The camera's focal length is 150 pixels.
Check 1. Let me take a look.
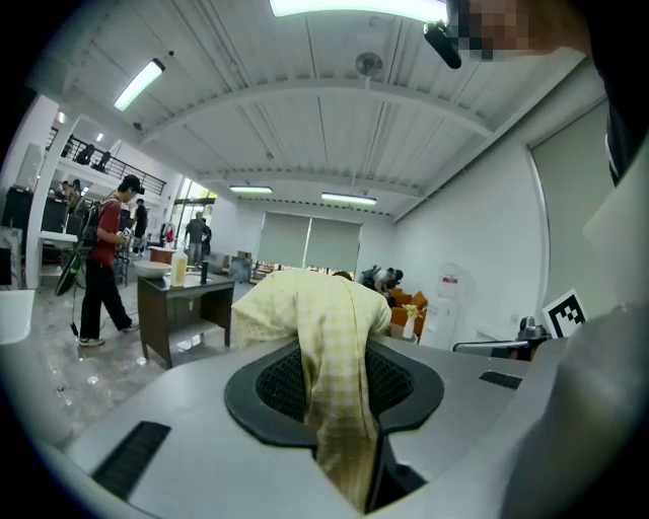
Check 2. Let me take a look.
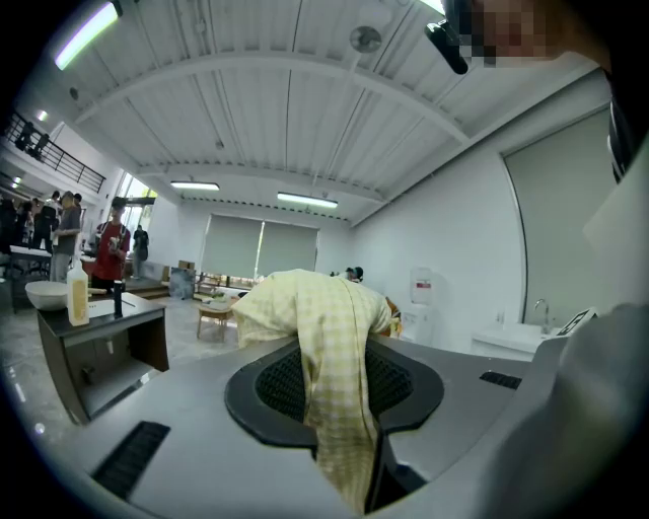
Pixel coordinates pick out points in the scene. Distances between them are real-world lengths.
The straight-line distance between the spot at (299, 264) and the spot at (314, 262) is 0.44 m.
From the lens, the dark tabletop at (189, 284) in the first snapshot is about 0.89 m away.
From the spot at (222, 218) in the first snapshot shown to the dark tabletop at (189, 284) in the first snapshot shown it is 4.72 m.
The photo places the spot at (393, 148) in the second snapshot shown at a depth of 1.71 m.
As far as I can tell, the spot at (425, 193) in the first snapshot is 2.54 m from the camera.
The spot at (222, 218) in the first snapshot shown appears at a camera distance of 4.52 m.
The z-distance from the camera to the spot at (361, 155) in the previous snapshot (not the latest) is 2.17 m.
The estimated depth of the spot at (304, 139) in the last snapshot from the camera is 1.75 m.
